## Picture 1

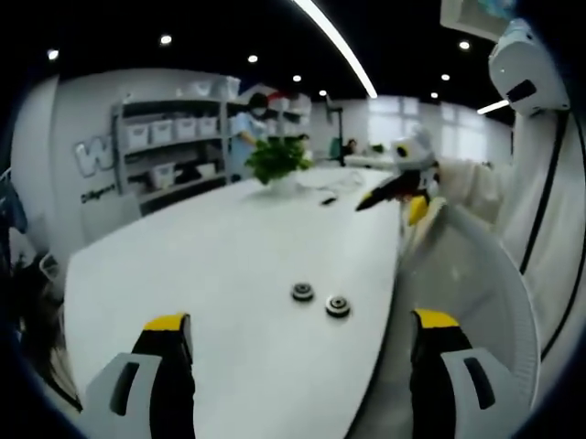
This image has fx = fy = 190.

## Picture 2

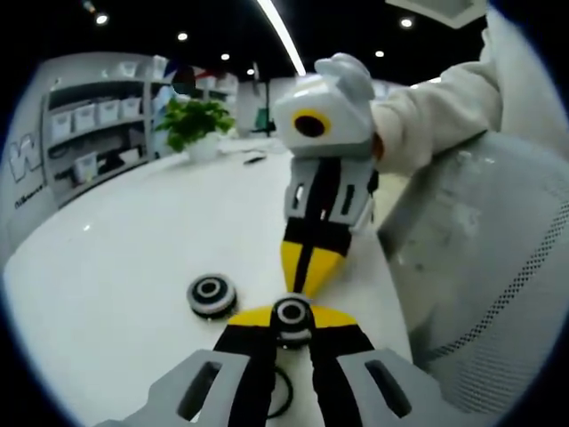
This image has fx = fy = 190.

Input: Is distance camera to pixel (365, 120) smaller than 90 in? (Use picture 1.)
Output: no
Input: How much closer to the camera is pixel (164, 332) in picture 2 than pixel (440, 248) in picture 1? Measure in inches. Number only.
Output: 7.6
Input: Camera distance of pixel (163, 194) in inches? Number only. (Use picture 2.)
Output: 15.7
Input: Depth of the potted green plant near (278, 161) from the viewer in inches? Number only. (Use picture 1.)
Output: 36.4
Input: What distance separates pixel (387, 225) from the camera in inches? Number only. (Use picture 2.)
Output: 10.0
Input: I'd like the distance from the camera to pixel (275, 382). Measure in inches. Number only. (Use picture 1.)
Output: 7.8
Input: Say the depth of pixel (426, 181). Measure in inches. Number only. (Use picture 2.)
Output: 8.1
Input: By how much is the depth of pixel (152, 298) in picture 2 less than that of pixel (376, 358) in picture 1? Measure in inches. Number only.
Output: 3.2
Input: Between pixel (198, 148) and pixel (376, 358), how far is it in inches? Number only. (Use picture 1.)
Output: 125.4
